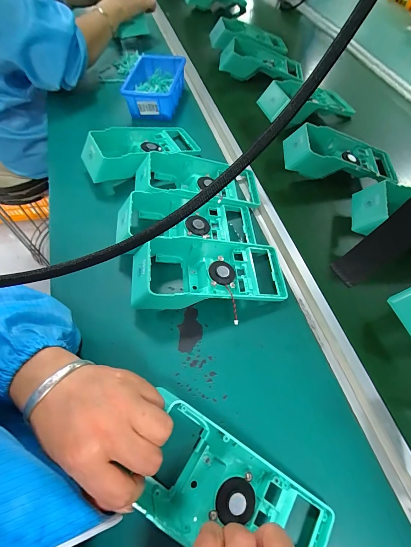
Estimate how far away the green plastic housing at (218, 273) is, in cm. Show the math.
Endpoints: (132, 274), (283, 274)
Actual size ~ 18.9 cm
Size in pixels = 283 - 132 = 151 px
Focal length ~ 270 px
Distance = focal length * actual size / size in pixels = 270 * 18.9 / 151 = 33.8 cm
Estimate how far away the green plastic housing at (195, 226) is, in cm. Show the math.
Endpoints: (117, 216), (251, 217)
Actual size ~ 18.8 cm
Size in pixels = sqrt((251 - 117)**2 + (217 - 216)**2) = 134 px
Distance = focal length * actual size / size in pixels = 270 * 18.8 / 134 = 37.9 cm
